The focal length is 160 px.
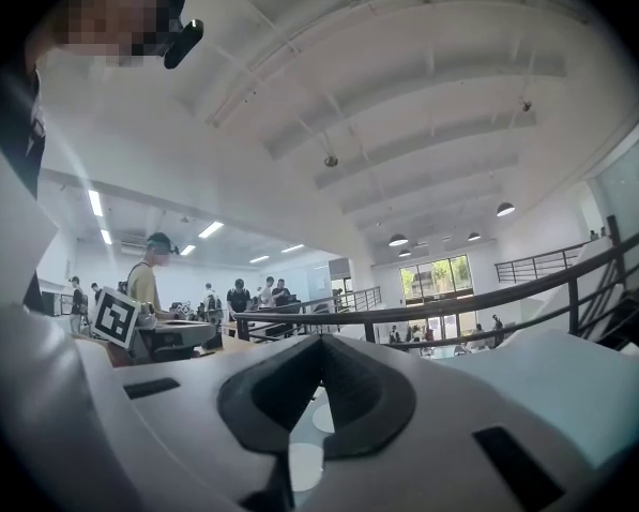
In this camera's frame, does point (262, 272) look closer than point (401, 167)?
No

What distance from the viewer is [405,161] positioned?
302.1 cm

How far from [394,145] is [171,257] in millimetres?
7078

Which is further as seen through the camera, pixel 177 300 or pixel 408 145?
pixel 177 300

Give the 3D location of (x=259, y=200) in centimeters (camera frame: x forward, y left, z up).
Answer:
(230.4, 91.1, 83.6)

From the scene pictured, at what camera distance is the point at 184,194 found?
4.535 ft

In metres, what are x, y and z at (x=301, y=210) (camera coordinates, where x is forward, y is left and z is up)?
(3.204, 0.371, 0.926)

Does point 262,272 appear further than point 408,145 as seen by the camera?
Yes

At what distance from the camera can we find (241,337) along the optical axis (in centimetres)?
163.6

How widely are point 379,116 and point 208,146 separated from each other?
2566 millimetres

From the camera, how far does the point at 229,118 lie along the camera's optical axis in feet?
5.216

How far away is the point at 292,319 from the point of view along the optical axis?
126.9cm

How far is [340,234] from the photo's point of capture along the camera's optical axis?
4.703m

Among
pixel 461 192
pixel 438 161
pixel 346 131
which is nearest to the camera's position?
pixel 346 131

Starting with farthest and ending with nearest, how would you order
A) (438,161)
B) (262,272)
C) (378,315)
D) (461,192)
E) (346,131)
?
1. (262,272)
2. (461,192)
3. (438,161)
4. (346,131)
5. (378,315)

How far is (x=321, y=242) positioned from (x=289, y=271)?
3060mm

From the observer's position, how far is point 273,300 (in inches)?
155.98

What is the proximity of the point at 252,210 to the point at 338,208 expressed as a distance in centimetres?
315.9

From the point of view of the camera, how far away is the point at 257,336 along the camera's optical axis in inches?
59.21

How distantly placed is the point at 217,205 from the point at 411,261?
6575mm

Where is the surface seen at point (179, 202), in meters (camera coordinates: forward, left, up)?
(1.332, 1.459, 0.549)

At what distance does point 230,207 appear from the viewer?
1876 millimetres

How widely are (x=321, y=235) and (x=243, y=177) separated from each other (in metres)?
2.147
